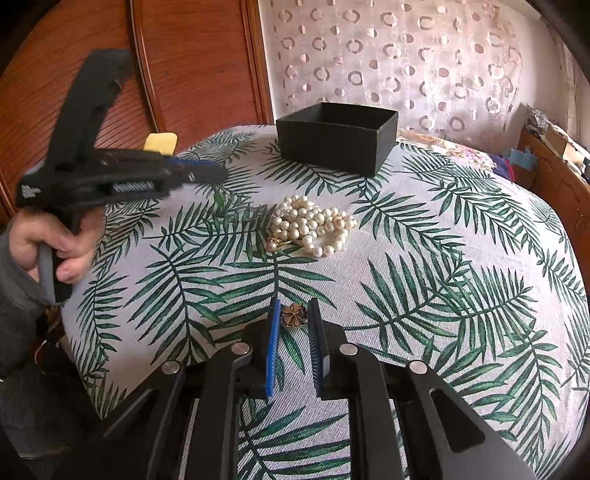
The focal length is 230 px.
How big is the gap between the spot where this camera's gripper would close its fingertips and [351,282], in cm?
4.3

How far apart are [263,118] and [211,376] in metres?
1.55

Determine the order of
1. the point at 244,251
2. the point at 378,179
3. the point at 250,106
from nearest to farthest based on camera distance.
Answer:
the point at 244,251, the point at 378,179, the point at 250,106

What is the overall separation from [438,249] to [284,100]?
95.27 inches

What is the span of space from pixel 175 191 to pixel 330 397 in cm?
29.7

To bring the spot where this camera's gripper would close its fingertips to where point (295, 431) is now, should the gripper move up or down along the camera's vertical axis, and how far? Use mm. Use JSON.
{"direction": "down", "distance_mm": 55}

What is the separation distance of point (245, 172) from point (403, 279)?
0.738ft

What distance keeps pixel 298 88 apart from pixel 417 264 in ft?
7.66

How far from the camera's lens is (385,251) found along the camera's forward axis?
0.16m

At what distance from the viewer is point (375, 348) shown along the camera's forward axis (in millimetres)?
114

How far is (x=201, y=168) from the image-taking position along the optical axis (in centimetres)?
16.6

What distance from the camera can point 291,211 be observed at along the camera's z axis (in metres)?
0.18

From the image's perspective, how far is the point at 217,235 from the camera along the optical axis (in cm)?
19.6

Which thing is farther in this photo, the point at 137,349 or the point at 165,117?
the point at 165,117

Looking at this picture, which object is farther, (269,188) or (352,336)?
(269,188)

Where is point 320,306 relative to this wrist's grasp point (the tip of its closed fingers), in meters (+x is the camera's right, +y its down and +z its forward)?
(0.016, -0.001, 0.009)

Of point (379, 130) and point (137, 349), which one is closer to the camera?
point (137, 349)

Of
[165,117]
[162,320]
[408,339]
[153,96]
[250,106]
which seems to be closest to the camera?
[408,339]

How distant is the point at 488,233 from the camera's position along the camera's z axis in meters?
0.16

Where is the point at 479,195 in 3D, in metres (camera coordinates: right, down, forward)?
(0.225, -0.065, 0.201)

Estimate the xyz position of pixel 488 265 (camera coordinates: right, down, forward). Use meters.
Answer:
(0.162, 0.014, 0.137)

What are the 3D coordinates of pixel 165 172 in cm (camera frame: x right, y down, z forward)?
(-8.0, -4.8, 11.9)

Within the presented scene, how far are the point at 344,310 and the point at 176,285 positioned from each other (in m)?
0.13

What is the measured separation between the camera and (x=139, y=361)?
117 millimetres

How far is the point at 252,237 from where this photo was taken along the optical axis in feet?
0.62

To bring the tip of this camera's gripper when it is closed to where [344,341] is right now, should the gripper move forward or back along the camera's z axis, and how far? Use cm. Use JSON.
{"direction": "back", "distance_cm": 4.4}

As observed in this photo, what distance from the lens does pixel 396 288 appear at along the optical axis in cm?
13.9
